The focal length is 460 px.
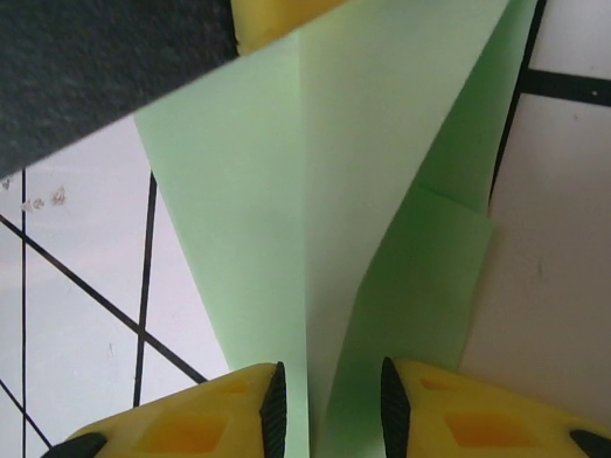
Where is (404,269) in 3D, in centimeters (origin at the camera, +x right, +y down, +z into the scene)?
(2.0, 0.8, 9.1)

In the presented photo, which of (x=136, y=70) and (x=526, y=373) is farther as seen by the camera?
(x=526, y=373)

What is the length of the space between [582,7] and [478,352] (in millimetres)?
61

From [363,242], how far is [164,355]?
0.093m

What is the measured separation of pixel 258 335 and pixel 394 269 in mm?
48

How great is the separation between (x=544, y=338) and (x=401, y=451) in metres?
0.032

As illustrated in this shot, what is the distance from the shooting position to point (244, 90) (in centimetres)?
11.6

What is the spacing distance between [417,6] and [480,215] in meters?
0.040

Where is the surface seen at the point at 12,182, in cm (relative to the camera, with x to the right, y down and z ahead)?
(-13.7, -2.2, 22.0)

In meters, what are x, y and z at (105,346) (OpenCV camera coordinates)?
(-0.077, 0.045, 0.182)

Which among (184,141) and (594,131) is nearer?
(594,131)

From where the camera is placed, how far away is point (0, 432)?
28.1 centimetres

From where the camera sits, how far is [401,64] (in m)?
0.085

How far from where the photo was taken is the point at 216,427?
0.235ft

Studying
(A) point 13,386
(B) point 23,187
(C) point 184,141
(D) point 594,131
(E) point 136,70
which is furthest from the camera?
(A) point 13,386

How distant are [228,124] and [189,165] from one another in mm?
20

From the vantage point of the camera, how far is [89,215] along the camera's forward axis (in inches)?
6.95

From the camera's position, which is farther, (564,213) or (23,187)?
(23,187)

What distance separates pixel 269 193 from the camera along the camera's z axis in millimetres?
114

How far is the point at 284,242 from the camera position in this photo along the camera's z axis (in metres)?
0.113

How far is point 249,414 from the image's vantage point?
0.231 ft

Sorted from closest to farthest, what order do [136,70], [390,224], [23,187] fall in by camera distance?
[136,70] < [390,224] < [23,187]

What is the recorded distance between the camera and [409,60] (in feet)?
0.277
